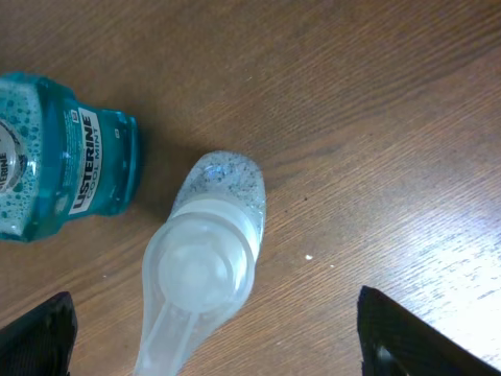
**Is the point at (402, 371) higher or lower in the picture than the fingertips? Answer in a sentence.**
In the picture, the point at (402, 371) appears lower than the fingertips.

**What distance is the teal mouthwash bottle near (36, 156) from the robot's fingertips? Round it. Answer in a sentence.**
Measured from the fingertips, the teal mouthwash bottle near (36, 156) is 10 centimetres away.

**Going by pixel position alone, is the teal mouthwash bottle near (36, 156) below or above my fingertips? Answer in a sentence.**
The teal mouthwash bottle near (36, 156) appears above the fingertips in the frame.

